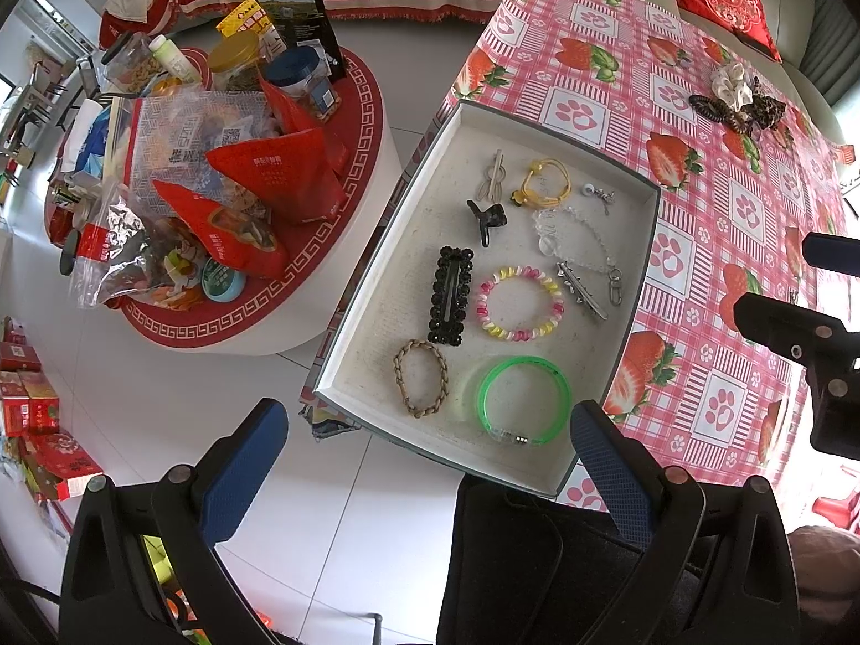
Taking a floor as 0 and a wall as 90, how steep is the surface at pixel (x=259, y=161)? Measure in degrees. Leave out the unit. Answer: 71
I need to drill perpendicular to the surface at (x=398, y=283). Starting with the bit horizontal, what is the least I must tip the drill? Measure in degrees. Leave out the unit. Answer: 89
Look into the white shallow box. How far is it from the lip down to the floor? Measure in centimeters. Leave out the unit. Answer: 2
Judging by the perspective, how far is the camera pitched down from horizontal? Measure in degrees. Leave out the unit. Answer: 83
